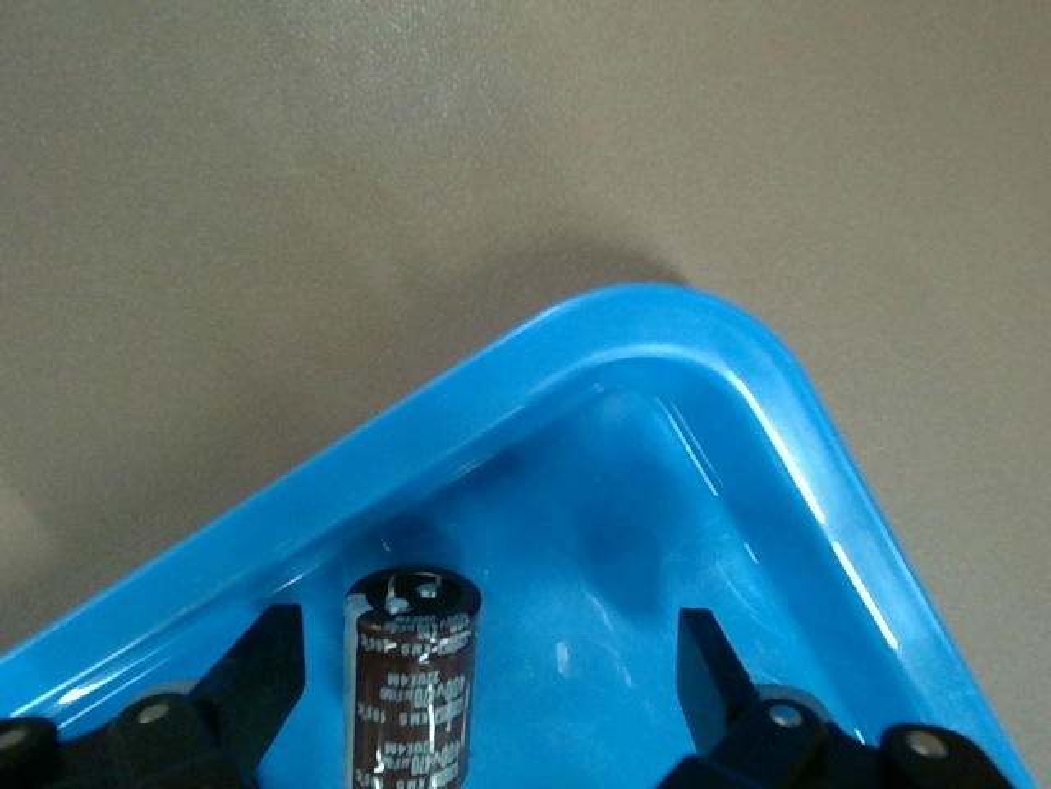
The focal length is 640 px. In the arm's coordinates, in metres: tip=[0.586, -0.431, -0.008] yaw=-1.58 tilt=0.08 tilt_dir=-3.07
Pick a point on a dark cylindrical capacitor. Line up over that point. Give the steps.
Dark cylindrical capacitor: pixel (411, 615)
Going straight down, the gripper lands at: (490, 642)
Error right in the picture ≈ -0.014 m
Error up in the picture ≈ 0.023 m
Picture right, in the arm's axes = (cos(yaw), sin(yaw)) = (cos(-1.58), sin(-1.58)) = (-0.009, -1.000)
Picture up, in the arm's axes = (-sin(yaw), cos(yaw)) = (1.000, -0.009)
Move = error right × picture right + error up × picture up = -0.014 × (-0.009, -1.000) + 0.023 × (1.000, -0.009) = (0.023, 0.014) m
Goal = tip + move = (0.586, -0.431) + (0.023, 0.014) = (0.609, -0.417) m
Length of the move = √(0.023² + 0.014²) = 0.027 m
Lined up before moving (within 0.02 m)? 0.027 ≥ 0.02, so no
